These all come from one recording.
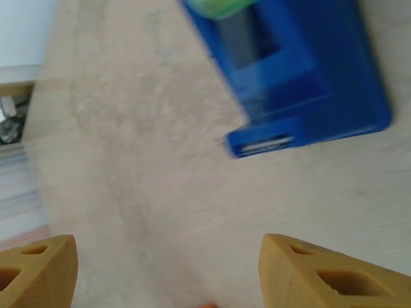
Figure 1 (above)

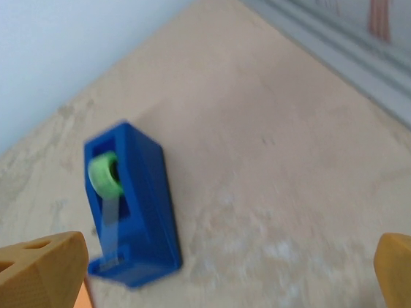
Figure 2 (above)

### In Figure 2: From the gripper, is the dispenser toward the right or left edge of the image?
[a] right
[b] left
b

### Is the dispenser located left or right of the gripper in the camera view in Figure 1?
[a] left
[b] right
b

